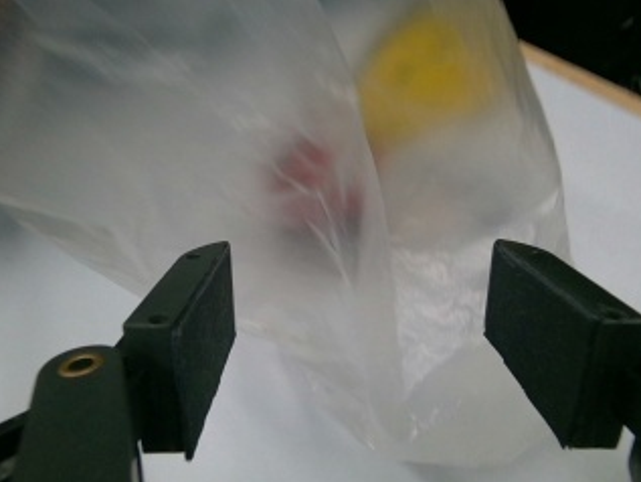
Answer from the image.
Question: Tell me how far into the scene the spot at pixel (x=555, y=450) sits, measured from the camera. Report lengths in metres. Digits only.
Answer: 0.211

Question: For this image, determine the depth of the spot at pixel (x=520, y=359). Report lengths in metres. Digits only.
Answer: 0.090

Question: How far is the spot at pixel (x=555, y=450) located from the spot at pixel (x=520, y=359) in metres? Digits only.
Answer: 0.160

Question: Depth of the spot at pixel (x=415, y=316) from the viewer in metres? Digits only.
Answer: 0.258

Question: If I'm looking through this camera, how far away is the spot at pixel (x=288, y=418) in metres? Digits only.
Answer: 0.231

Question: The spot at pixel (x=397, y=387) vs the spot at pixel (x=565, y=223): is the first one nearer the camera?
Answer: yes

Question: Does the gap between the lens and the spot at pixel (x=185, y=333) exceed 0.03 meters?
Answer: yes

